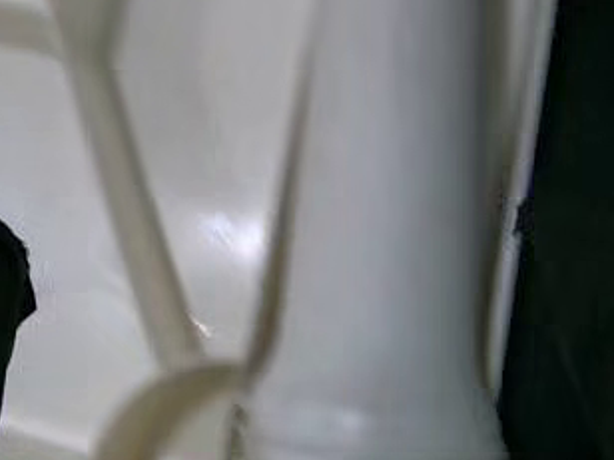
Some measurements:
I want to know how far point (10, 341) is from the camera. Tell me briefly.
Somewhere near 9.5 centimeters.
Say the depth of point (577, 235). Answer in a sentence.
I'd estimate 9.7 centimeters.
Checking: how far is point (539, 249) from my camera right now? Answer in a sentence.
Its depth is about 10.4 centimeters.
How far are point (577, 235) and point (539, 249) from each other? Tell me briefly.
0.8 centimeters
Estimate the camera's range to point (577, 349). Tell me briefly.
Somewhere near 9.5 centimeters.
